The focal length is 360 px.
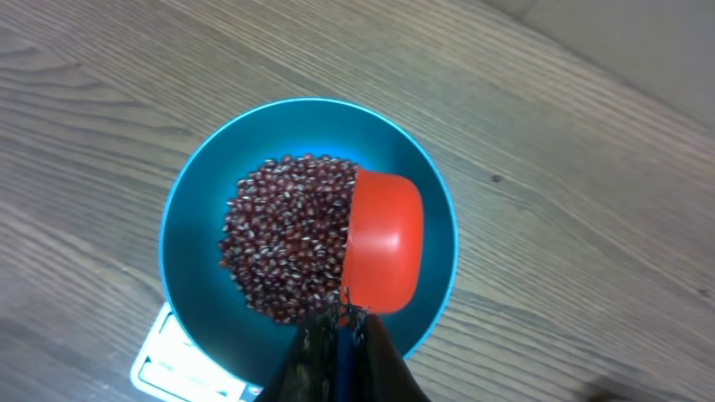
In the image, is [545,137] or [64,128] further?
[545,137]

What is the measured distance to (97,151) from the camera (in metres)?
0.29

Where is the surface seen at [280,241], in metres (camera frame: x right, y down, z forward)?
(-0.050, 0.029, 0.246)

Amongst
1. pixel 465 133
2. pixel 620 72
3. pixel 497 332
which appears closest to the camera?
pixel 497 332

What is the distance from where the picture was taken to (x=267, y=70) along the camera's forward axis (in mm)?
321

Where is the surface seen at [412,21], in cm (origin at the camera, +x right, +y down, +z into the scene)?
(5.6, -16.9, 34.4)

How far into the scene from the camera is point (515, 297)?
31.7 centimetres

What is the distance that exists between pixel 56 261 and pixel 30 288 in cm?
2.5

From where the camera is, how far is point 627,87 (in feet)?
1.18

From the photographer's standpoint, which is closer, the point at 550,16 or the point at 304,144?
the point at 304,144

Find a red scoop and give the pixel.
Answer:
(384, 241)

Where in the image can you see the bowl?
[191,223]

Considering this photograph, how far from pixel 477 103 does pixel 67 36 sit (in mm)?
364

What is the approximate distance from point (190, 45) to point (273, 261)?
0.691 ft

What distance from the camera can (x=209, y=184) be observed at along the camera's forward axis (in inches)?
8.89

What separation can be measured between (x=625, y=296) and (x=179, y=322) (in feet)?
1.21

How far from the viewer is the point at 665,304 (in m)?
0.33

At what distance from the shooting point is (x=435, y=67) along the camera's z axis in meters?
0.34

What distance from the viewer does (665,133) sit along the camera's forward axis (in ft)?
1.18
